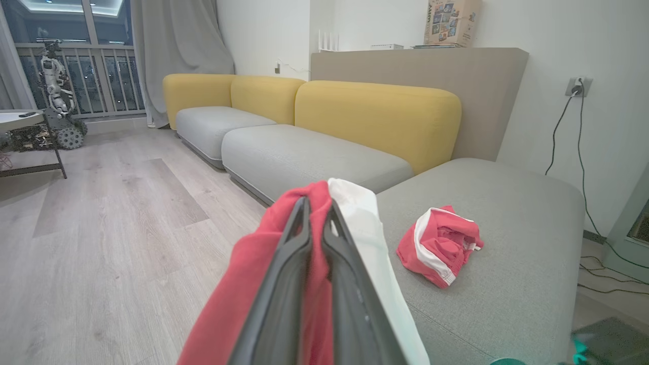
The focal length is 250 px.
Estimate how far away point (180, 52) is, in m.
3.00
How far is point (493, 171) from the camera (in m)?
1.07
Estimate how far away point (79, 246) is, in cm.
103.9
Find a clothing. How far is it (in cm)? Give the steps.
Pixel: (440, 241)
Endpoints: (415, 223), (463, 264)
Apparent size = sqrt((463 - 415)**2 + (264 - 223)**2) = 63 px
Physical size ~ 11.6 cm
Depth = focal length * physical size / apparent size = 250 * 11.6 / 63 = 46.0 cm
